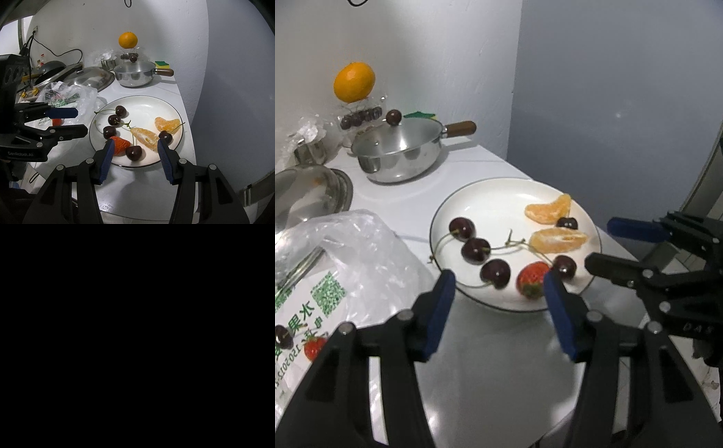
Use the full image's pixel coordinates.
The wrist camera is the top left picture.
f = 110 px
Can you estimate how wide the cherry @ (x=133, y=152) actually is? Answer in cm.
roughly 2.7 cm
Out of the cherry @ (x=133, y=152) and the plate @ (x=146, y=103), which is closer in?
The cherry is closer to the camera.
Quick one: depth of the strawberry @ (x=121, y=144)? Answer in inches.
Approximately 6.7 in.
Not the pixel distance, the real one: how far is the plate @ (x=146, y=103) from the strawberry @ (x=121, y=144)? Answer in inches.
Around 5.3 in.
